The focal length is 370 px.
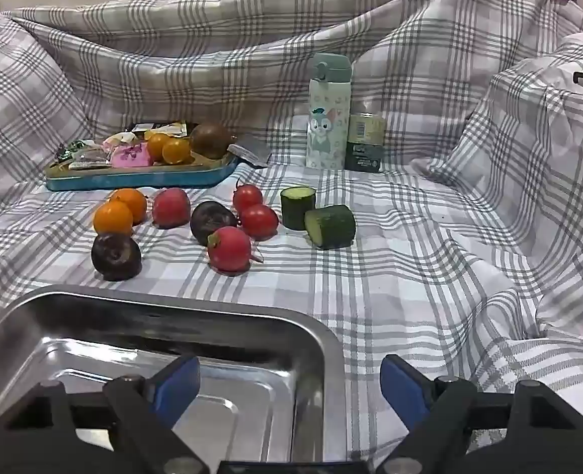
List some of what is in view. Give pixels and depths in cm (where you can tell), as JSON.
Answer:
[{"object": "pink-red fruit", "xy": [171, 207], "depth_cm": 37.6}, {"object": "blue tin tray", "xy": [134, 180]}, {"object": "pale green bottle", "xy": [329, 110], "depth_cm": 54.6}, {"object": "empty steel tray", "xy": [324, 340], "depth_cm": 22.6}, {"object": "small dark jar", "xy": [364, 143], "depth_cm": 57.3}]

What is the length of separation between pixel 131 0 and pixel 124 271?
0.553 m

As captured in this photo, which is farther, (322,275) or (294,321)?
(322,275)

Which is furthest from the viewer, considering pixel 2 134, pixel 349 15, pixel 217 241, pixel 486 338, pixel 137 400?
pixel 349 15

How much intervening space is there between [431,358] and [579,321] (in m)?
0.118

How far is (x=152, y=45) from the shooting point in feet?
2.004

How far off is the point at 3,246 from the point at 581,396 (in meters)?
0.505

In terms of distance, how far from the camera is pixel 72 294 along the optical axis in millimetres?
253

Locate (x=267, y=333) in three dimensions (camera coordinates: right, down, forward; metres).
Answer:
(-0.016, 0.063, 0.240)

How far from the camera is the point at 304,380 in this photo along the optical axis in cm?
22.2

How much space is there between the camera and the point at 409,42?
520mm

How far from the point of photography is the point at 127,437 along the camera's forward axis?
6.0 cm

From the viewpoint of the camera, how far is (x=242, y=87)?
2.012 feet

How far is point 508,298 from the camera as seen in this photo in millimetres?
225

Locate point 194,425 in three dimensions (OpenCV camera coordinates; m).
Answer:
(-0.058, 0.110, 0.197)

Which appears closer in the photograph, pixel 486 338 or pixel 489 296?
pixel 486 338

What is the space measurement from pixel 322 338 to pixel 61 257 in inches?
10.68

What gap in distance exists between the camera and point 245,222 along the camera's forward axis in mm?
366
